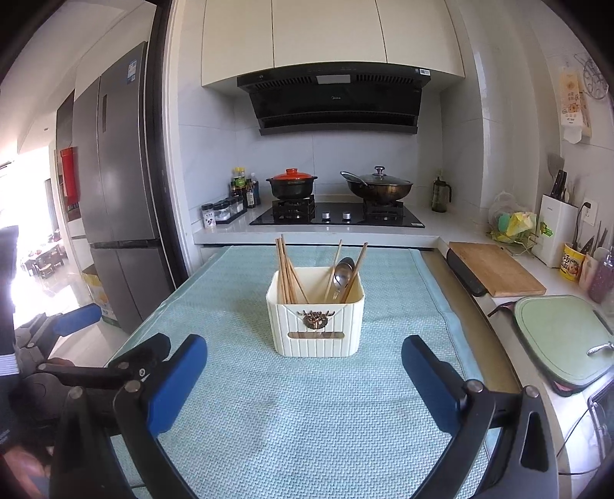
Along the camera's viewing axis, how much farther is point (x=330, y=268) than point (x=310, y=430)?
188 mm.
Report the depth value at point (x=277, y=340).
410 mm.
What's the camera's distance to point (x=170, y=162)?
777 mm.
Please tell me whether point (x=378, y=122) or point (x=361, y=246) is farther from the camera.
Point (x=378, y=122).
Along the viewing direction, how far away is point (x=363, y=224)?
930 mm.
